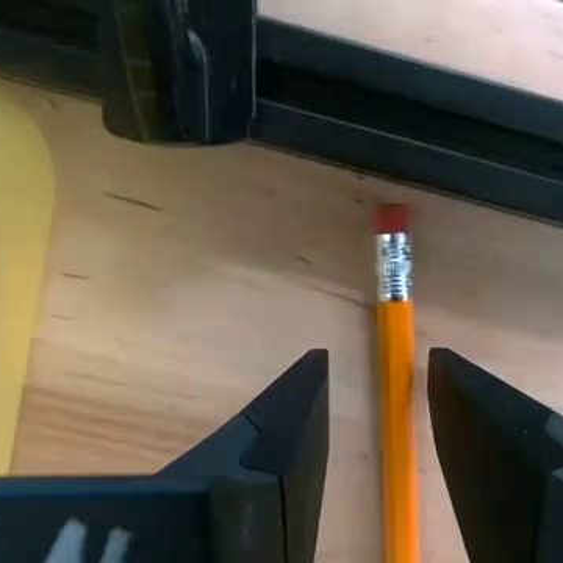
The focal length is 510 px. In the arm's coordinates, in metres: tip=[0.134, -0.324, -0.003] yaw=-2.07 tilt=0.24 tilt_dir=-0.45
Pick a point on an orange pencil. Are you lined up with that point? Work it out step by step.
Orange pencil: pixel (393, 390)
Going straight down, the gripper lands at: (385, 365)
Gap right in the image ≈ 0.002 m
Gap up in the image ≈ -0.006 m
Image right, in the arm's axes = (cos(yaw), sin(yaw)) = (cos(-2.07), sin(-2.07)) = (-0.479, -0.878)
Image up, in the arm's axes = (-sin(yaw), cos(yaw)) = (0.878, -0.479)
Move = gap right * image right + gap up * image up = 0.002 * (-0.479, -0.878) + (-0.006) * (0.878, -0.479) = (-0.006, 0.001) m
Goal = tip + move = (0.134, -0.324) + (-0.006, 0.001) = (0.128, -0.323) m
Distance to move = sqrt((-0.006)^2 + 0.001^2) = 0.006 m
Lined up (within 0.02 m)? 0.006 < 0.02, so yes
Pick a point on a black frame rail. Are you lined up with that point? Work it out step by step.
Black frame rail: pixel (484, 149)
Going straight down, the gripper lands at: (385, 365)
Gap right in the image ≈ 0.017 m
Gap up in the image ≈ 0.044 m
Image right, in the arm's axes = (cos(yaw), sin(yaw)) = (cos(-2.07), sin(-2.07)) = (-0.479, -0.878)
Image up, in the arm's axes = (-sin(yaw), cos(yaw)) = (0.878, -0.479)
Move = gap right * image right + gap up * image up = 0.017 * (-0.479, -0.878) + 0.044 * (0.878, -0.479) = (0.030, -0.036) m
Goal = tip + move = (0.134, -0.324) + (0.030, -0.036) = (0.164, -0.360) m
Distance to move = sqrt(0.030^2 + (-0.036)^2) = 0.047 m
Lined up (within 0.02 m)? 0.047 >= 0.02, so no
